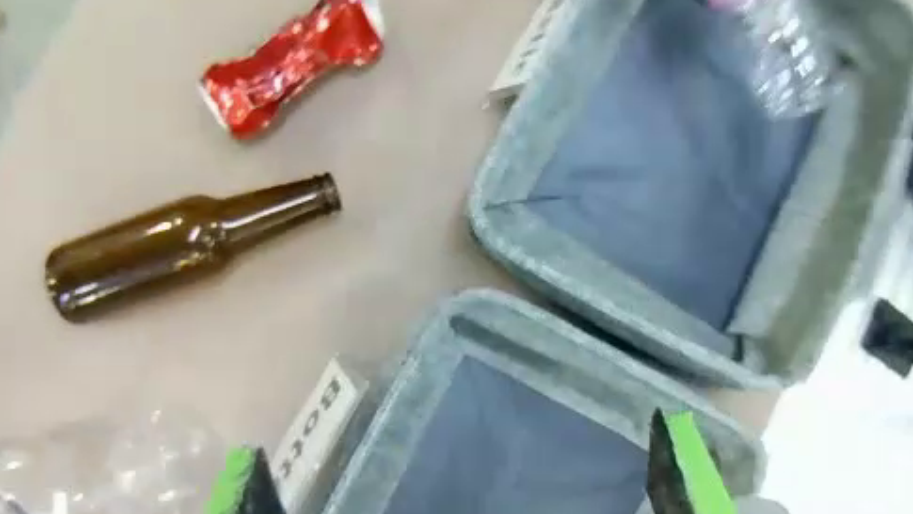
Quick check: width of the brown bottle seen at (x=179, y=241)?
~4.7 centimetres

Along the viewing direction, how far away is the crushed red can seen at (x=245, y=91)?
~40.0 centimetres

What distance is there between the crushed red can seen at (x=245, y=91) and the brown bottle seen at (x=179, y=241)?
~10.1 centimetres

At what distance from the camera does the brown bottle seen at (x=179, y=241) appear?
~39.0 centimetres

